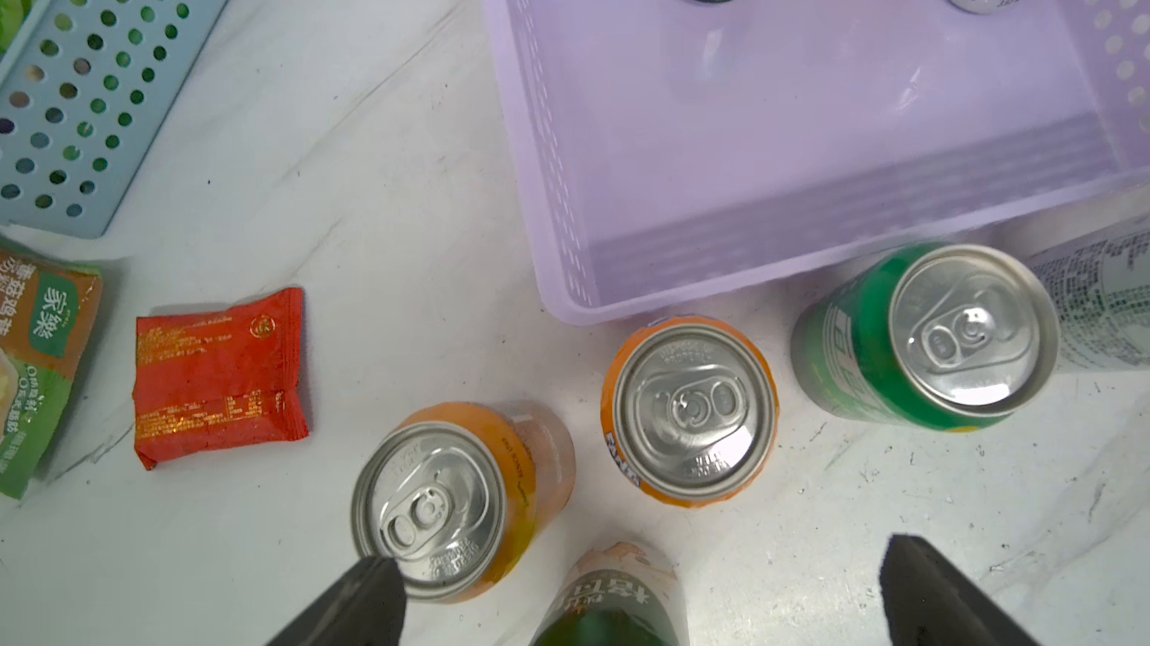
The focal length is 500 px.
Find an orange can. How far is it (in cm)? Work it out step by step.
Position in the image: (689, 388)
Endpoints: (603, 429), (776, 392)
Span in pixels = √((776 - 603)² + (429 - 392)²) = 177 px
Real span ≈ 5.9 cm
Depth = focal length × real span / span in pixels = 500 × 5.9 / 177 = 16.7 cm
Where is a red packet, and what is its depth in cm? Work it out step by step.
Position in the image: (219, 363)
Endpoints: (133, 396), (300, 363)
Span in pixels = √((300 - 133)² + (396 - 363)²) = 170 px
Real span ≈ 9.1 cm
Depth = focal length × real span / span in pixels = 500 × 9.1 / 170 = 26.8 cm
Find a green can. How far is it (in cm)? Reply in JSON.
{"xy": [926, 345], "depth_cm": 16.6}
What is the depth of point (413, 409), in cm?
28.5
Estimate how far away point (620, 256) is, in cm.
28.9
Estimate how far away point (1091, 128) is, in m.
0.283
